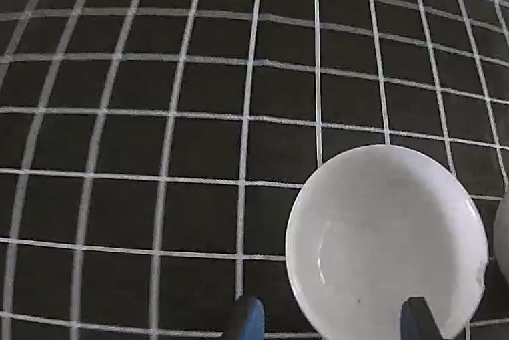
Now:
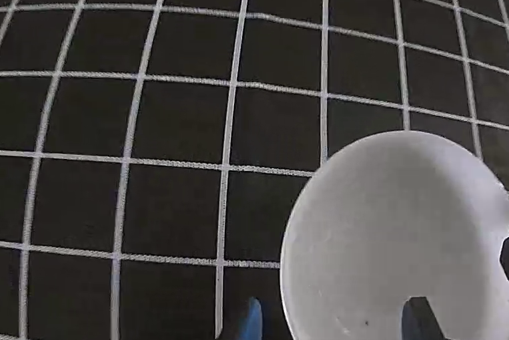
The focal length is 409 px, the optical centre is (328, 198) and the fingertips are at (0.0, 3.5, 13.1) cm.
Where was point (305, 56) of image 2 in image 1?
[302, 93]
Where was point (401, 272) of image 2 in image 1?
[385, 261]
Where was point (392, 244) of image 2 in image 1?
[376, 237]
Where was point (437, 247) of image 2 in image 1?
[414, 240]
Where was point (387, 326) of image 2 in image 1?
[377, 305]
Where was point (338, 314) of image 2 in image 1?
[335, 294]
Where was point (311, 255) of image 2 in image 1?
[309, 247]
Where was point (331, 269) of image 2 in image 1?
[326, 258]
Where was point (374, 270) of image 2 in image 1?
[363, 259]
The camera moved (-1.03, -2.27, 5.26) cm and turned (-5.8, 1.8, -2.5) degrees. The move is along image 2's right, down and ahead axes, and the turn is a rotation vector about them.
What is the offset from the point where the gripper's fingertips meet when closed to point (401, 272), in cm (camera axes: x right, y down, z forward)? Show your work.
In image 1: (385, 261)
Lens distortion: small
With the camera's turn undone = (385, 261) rotated by (5.8, -1.8, 2.5) degrees = (370, 221)
Parallax in y = 221 − 272 = -51 px
Pixels from centre = 221 − 198 = 23 px
Depth = (focal length × move down − pixels from centre × move ahead) ÷ parallax = (409 × (-2.27) − 23 × 5.26) ÷ (-51) = (-928.43 − 120.98) ÷ (-51) = -1049.41 ÷ (-51) = 20.6 cm
Right of the camera = (x − centre x) × depth ÷ focal length = (401 − 328) × 20.6 ÷ 409 = 3.7 cm
Down from the camera = (y − centre y) × depth ÷ focal length = (272 − 198) × 20.6 ÷ 409 = 3.7 cm
From the fingertips = (right, down, depth) − fingertips = (3.7, 3.7, 20.6) − (0.0, 3.5, 13.1) = (3.7, 0.2, 7.5) cm
Would closing now pinch that exact spot? no
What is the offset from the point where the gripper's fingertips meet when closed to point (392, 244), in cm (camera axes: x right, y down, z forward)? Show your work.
In image 1: (376, 237)
Lens distortion: small
With the camera's turn undone = (376, 237) rotated by (5.8, -1.8, 2.5) degrees = (362, 197)
Parallax in y = 197 − 244 = -47 px
Pixels from centre = 197 − 198 = -1 px
Depth = (focal length × move down − pixels from centre × move ahead) ÷ parallax = (409 × (-2.27) − (-1) × 5.26) ÷ (-47) = (-928.43 − (-5.26)) ÷ (-47) = -923.17 ÷ (-47) = 19.6 cm
Right of the camera = (x − centre x) × depth ÷ focal length = (392 − 328) × 19.6 ÷ 409 = 3.1 cm
Down from the camera = (y − centre y) × depth ÷ focal length = (244 − 198) × 19.6 ÷ 409 = 2.2 cm
From the fingertips = (right, down, depth) − fingertips = (3.1, 2.2, 19.6) − (0.0, 3.5, 13.1) = (3.1, -1.3, 6.5) cm
Would closing now pinch that exact spot? no
